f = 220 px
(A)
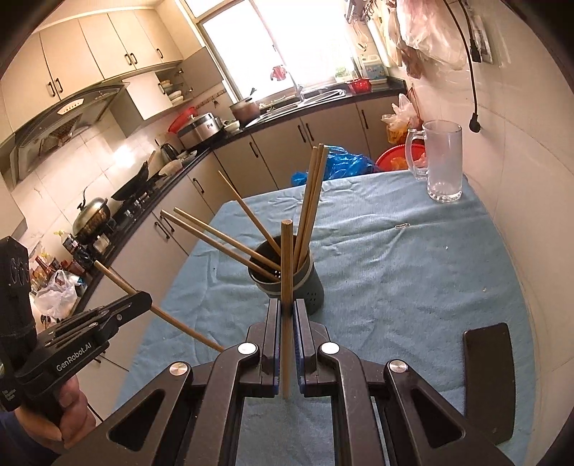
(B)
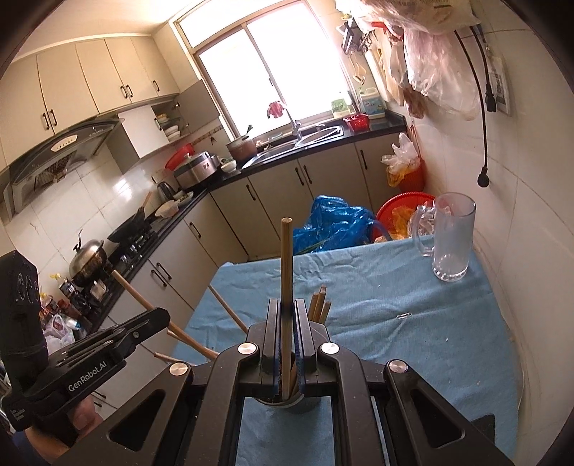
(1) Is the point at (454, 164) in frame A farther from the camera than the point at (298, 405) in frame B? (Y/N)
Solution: Y
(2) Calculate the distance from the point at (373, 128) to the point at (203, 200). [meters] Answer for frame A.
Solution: 1.21
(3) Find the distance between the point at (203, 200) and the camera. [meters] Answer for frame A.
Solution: 1.42
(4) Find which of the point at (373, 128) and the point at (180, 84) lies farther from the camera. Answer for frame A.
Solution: point at (180, 84)
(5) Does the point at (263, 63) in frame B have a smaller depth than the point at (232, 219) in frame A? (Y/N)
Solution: N
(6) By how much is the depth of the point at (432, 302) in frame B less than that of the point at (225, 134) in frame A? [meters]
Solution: 1.23
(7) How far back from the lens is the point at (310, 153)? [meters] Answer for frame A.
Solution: 1.39
